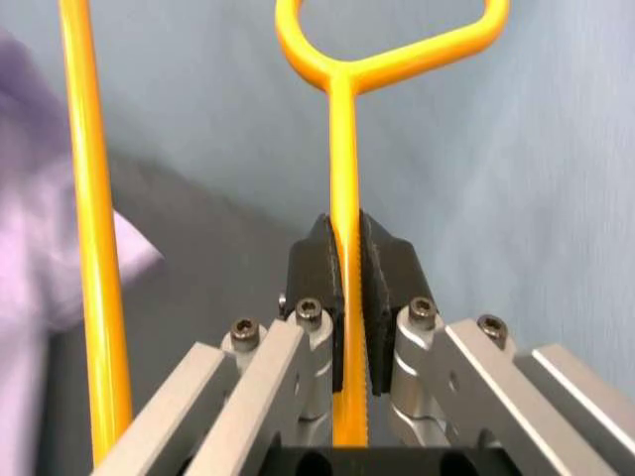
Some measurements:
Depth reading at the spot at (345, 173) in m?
Around 0.133 meters.
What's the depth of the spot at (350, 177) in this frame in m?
Around 0.134 meters.
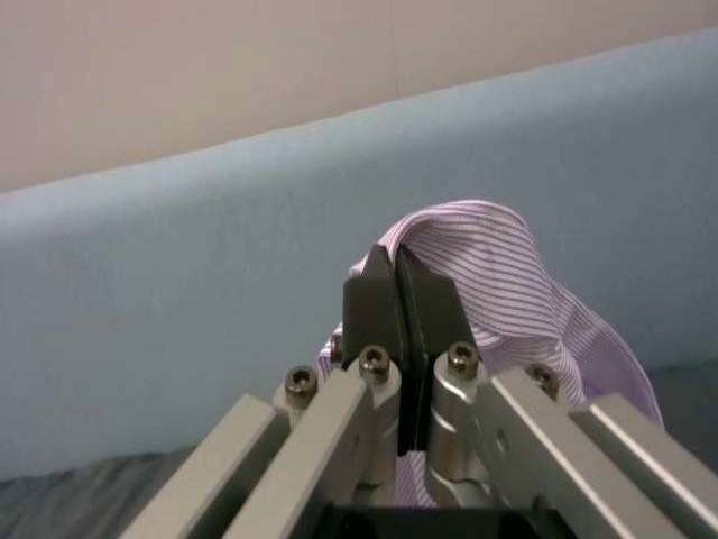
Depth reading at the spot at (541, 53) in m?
Around 0.577 meters.
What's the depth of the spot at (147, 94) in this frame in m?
Around 0.573 meters.
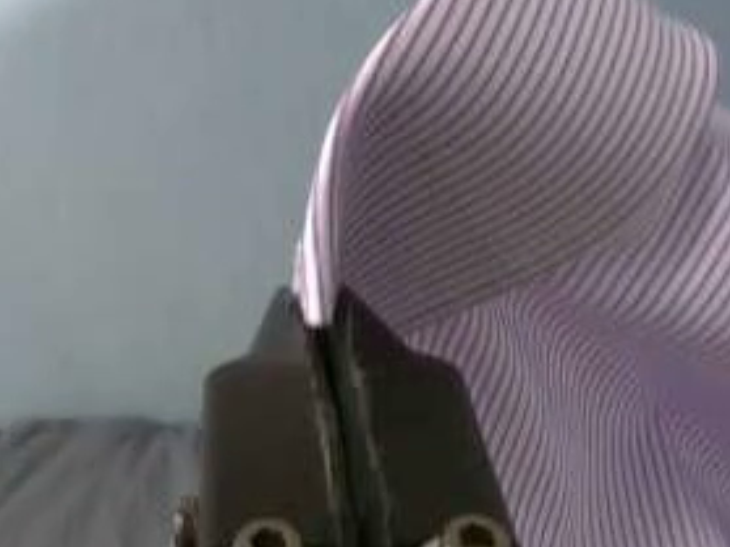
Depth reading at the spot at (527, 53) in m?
Around 0.154 meters.
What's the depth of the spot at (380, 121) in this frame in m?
Around 0.148 meters.
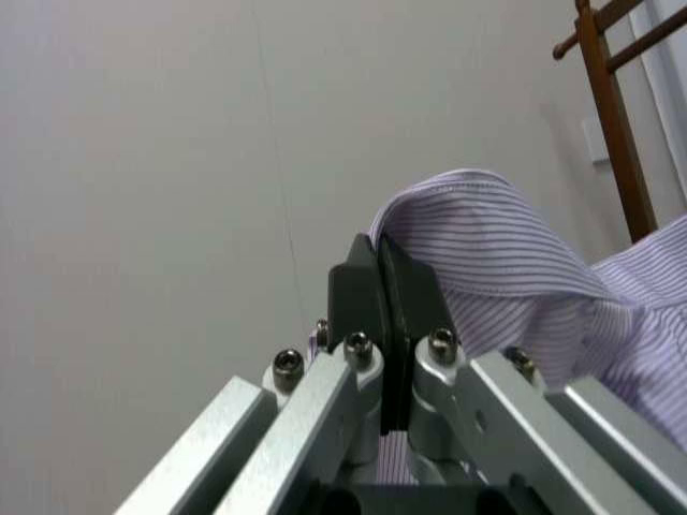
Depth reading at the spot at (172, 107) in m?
Around 0.601 meters.
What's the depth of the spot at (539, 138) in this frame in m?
Around 0.559 meters.
